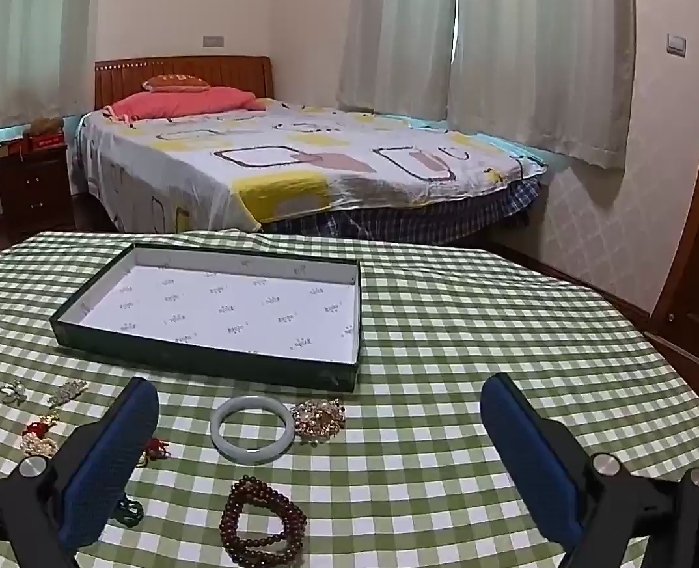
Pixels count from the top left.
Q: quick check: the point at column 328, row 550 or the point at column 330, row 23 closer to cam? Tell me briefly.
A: Looks like the point at column 328, row 550.
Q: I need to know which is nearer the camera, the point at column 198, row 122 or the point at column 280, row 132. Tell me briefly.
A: The point at column 280, row 132 is nearer.
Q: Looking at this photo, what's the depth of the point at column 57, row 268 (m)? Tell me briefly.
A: 0.49 m.
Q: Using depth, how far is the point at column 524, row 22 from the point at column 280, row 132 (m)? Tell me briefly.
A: 1.16 m or so.
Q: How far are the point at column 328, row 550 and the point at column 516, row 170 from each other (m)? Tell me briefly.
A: About 1.52 m apart.
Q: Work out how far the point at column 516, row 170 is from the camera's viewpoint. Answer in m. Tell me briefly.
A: I'd say 1.43 m.
